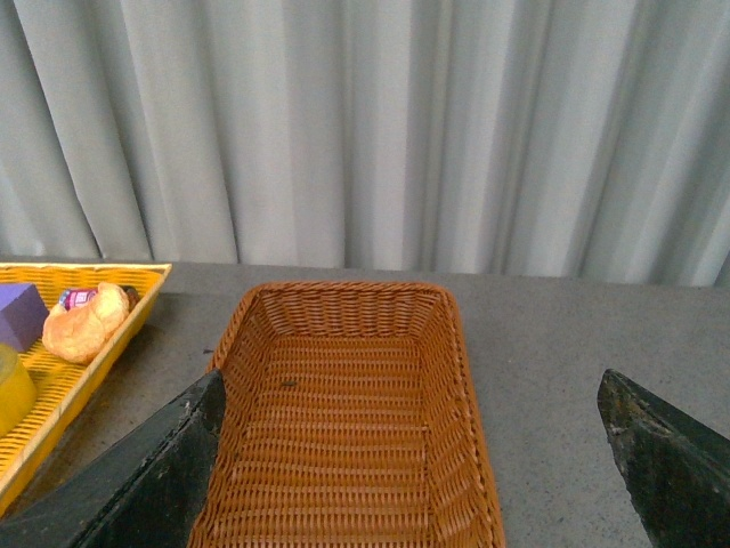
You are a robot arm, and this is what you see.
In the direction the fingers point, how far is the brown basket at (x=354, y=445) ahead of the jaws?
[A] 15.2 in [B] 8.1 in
[B]

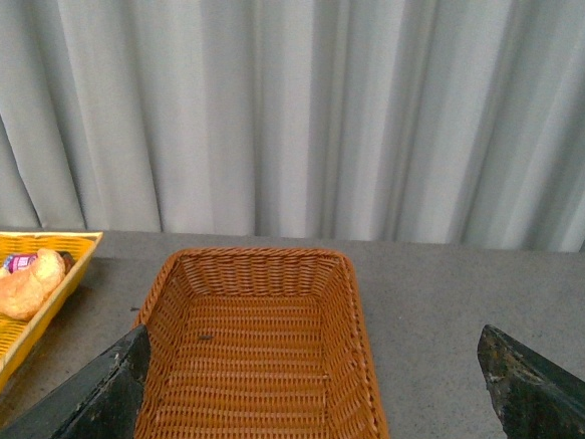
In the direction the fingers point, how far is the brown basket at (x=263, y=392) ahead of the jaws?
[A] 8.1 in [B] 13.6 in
[A]

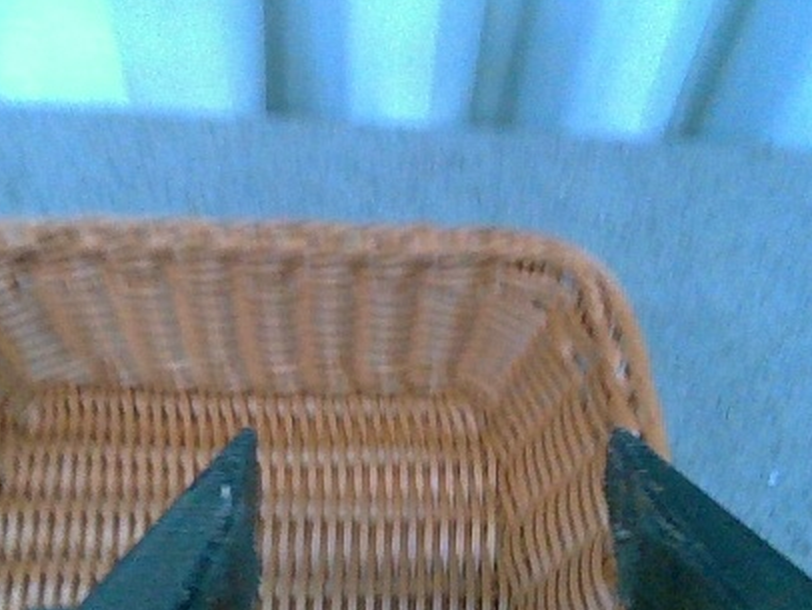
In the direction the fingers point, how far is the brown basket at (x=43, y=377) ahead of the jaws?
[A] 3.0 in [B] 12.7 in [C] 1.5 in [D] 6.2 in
[D]

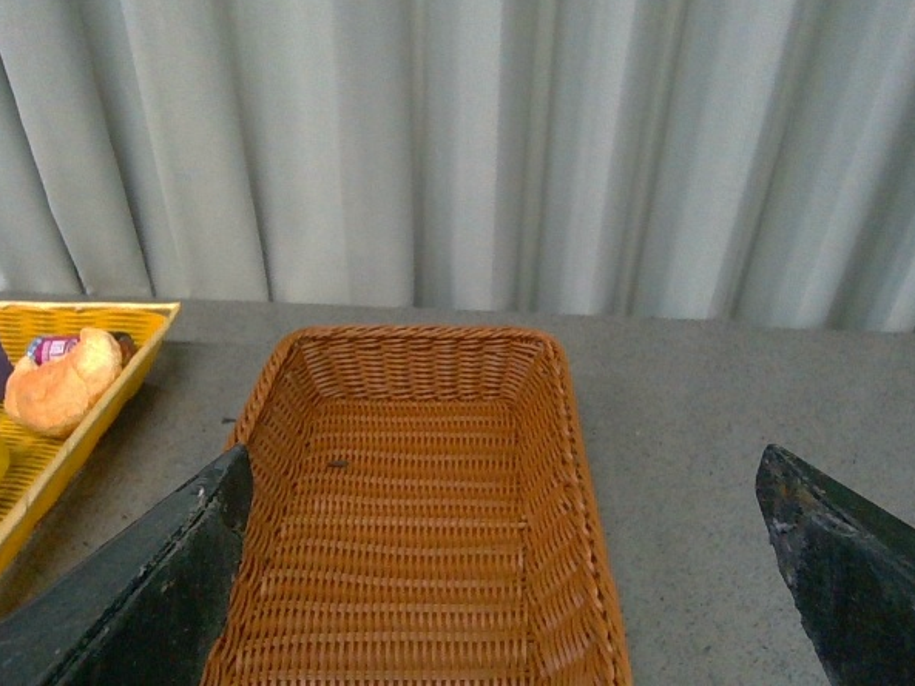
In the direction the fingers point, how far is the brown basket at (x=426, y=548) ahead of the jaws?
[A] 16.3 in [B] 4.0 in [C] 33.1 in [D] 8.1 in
[D]

